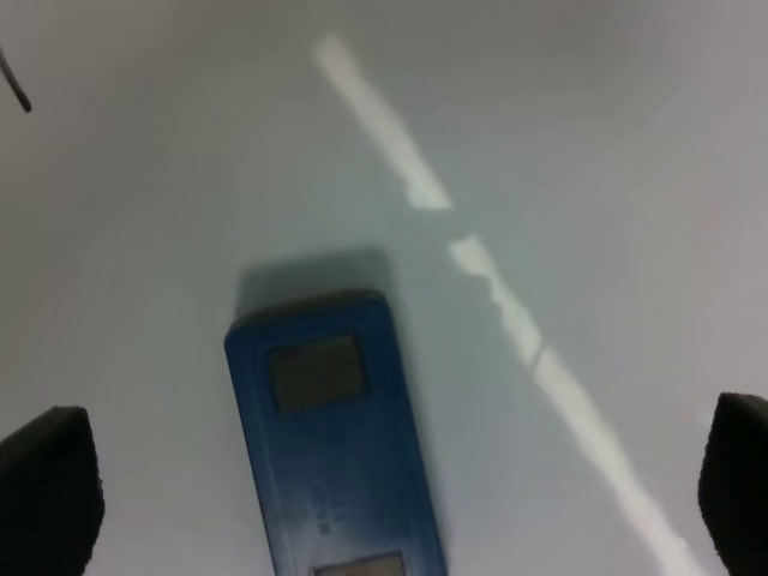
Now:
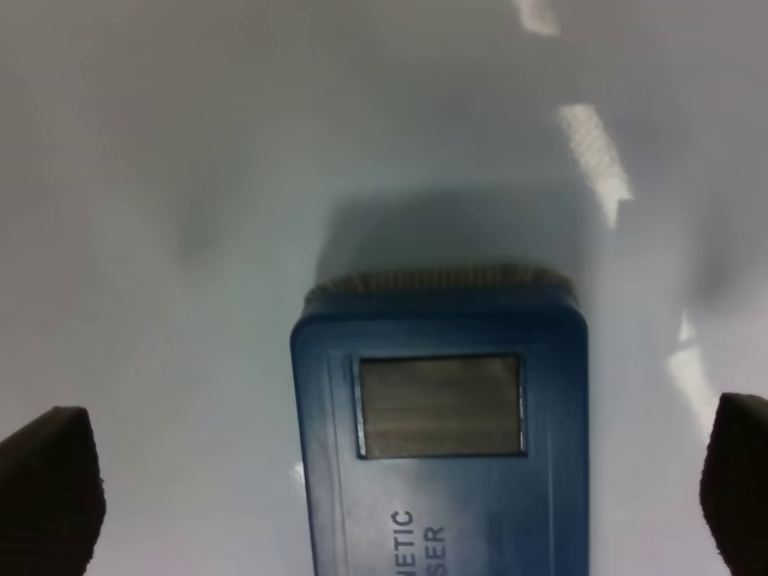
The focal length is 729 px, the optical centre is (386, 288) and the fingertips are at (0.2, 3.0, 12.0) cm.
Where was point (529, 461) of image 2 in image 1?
[370, 393]
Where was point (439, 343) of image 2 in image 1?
[311, 332]
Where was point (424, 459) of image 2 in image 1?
[313, 406]
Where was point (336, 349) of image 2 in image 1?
[253, 345]
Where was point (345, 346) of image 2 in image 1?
[258, 342]
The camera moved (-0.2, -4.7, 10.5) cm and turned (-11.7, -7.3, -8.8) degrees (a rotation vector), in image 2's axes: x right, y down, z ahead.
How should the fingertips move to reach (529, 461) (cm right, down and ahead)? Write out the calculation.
In image 1: (370, 393)
Lens distortion: small
Without the rotation = (370, 393) rotated by (11.7, 7.3, 8.8) degrees = (458, 247)
Parallax in y = 247 - 461 = -214 px
Pixels from centre = 247 - 288 = -41 px
Depth = (focal length * move down - pixels from centre * move ahead) / parallax = (729 * (-4.7) - (-41) * 10.5) / (-214) = (-3426.3 - (-430.5)) / (-214) = -2995.8 / (-214) = 14.0 cm
Right of the camera = (x - centre x) * depth / focal length = (529 - 386) * 14.0 / 729 = 2.7 cm
Down from the camera = (y - centre y) * depth / focal length = (461 - 288) * 14.0 / 729 = 3.3 cm
From the fingertips = (right, down, depth) - fingertips = (2.7, 3.3, 14.0) - (0.2, 3.0, 12.0) = (2.5, 0.3, 2.0) cm
Is that point where the fingertips would close? no
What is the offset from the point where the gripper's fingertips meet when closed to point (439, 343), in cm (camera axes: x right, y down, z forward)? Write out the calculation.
In image 1: (311, 332)
Lens distortion: small
Without the rotation = (311, 332) rotated by (11.7, 7.3, 8.8) degrees = (409, 178)
Parallax in y = 178 - 343 = -165 px
Pixels from centre = 178 - 288 = -110 px
Depth = (focal length * move down - pixels from centre * move ahead) / parallax = (729 * (-4.7) - (-110) * 10.5) / (-165) = (-3426.3 - (-1155)) / (-165) = -2271.3 / (-165) = 13.8 cm
Right of the camera = (x - centre x) * depth / focal length = (439 - 386) * 13.8 / 729 = 1.0 cm
Down from the camera = (y - centre y) * depth / focal length = (343 - 288) * 13.8 / 729 = 1.0 cm
From the fingertips = (right, down, depth) - fingertips = (1.0, 1.0, 13.8) - (0.2, 3.0, 12.0) = (0.8, -2.0, 1.8) cm
Is that point where the fingertips would close? no
